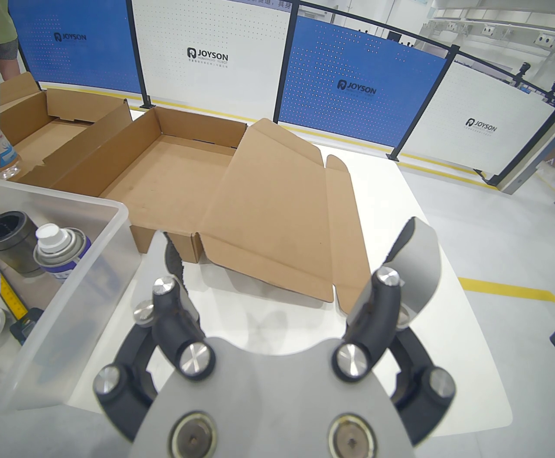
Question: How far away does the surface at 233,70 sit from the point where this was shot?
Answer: Approximately 2.03 m.

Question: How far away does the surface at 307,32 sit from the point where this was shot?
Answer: Approximately 1.77 m.

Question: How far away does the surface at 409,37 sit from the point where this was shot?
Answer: Approximately 2.00 m.

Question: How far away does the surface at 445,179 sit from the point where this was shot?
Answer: Approximately 2.35 m.

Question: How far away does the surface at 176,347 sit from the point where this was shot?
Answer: Approximately 0.06 m.

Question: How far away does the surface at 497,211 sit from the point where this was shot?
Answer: Approximately 2.10 m.

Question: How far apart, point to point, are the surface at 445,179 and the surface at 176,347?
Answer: Approximately 3.07 m.

